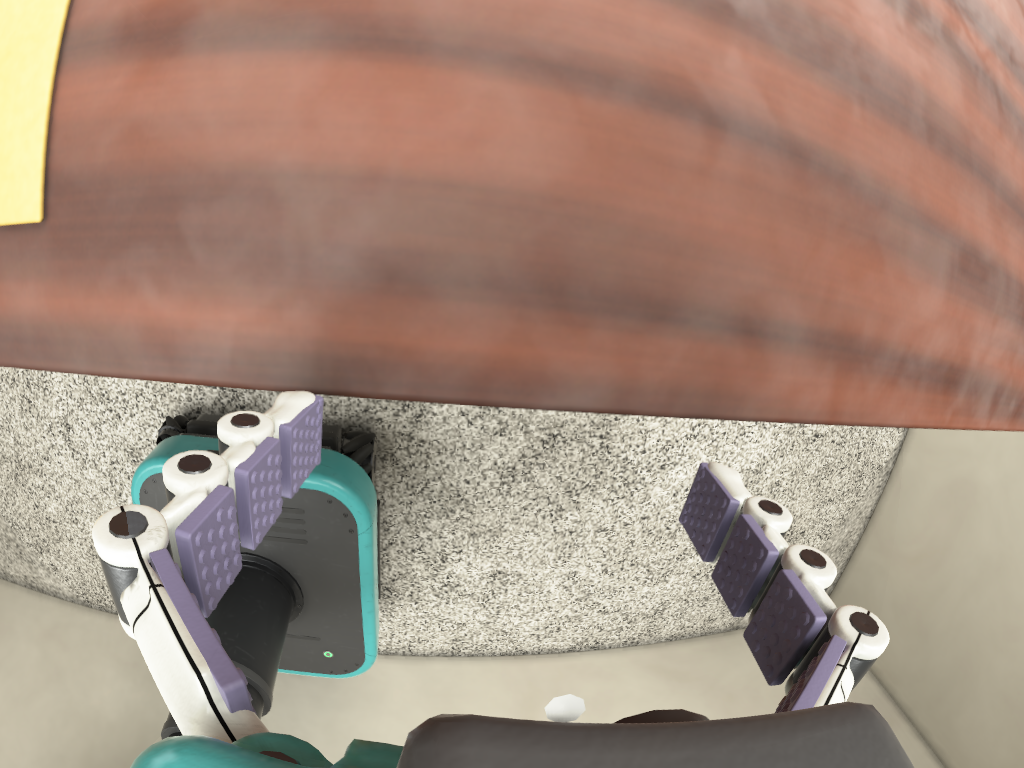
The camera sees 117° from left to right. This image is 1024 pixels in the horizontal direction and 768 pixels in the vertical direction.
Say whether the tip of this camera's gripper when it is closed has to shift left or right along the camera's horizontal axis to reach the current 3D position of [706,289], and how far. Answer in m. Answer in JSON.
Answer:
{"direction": "right", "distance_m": 0.066}

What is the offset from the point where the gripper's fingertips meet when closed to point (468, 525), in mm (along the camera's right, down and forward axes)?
(-100, 301, 969)

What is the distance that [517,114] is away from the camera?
131 mm

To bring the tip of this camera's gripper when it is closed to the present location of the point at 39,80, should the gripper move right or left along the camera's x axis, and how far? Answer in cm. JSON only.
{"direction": "left", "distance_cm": 15.8}

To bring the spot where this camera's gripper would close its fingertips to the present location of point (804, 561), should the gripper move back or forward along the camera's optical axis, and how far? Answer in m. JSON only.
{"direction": "back", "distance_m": 0.049}

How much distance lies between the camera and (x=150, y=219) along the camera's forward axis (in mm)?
122

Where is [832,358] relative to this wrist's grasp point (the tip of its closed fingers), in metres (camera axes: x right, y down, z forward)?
(0.133, -0.035, 0.031)

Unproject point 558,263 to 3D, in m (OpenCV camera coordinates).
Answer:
(0.014, -0.037, 0.149)

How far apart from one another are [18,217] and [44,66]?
5.3cm

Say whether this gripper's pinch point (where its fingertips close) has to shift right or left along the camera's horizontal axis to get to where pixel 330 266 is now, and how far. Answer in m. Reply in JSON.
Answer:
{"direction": "left", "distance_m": 0.053}

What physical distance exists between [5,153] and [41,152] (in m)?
0.02

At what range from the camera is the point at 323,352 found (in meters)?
0.15

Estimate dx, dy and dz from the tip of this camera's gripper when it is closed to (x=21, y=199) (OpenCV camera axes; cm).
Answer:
(-16.8, -8.7, -4.3)

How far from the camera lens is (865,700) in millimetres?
1106

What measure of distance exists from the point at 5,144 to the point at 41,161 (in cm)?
2.3

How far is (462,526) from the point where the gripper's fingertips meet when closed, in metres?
1.02

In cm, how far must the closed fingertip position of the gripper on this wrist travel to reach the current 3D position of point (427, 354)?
4.2

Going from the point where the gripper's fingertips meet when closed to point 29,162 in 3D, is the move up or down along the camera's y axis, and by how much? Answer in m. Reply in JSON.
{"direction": "up", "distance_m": 0.099}

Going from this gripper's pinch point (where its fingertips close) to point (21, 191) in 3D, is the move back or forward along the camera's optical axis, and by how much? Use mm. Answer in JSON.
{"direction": "back", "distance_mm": 44}

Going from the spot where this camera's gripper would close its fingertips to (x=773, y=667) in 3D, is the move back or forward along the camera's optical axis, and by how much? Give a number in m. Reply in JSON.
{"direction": "back", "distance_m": 0.059}
